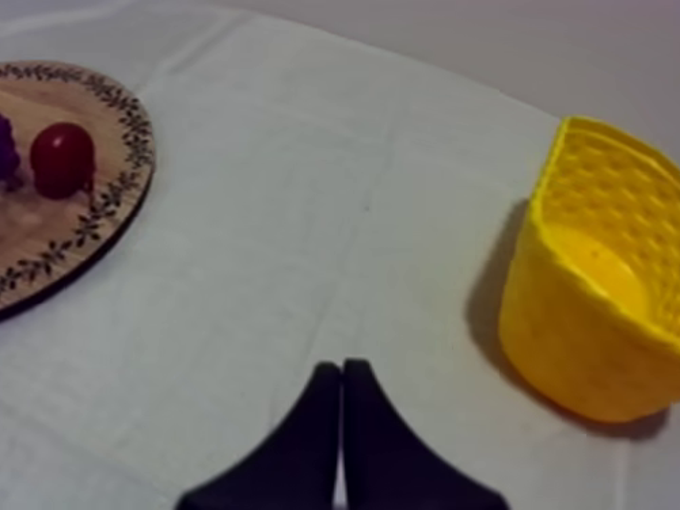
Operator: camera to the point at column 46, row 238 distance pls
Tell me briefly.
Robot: Around 29.7 cm.
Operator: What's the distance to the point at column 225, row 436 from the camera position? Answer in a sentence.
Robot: Its depth is about 25.4 cm.
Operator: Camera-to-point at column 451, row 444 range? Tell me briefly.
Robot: Estimated at 28.0 cm.
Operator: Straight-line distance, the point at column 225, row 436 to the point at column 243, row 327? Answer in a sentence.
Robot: I'd say 6.9 cm.
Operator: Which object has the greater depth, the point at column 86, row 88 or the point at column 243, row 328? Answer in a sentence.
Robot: The point at column 86, row 88, it's more distant.
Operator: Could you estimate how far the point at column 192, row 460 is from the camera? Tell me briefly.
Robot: Looks like 24.0 cm.
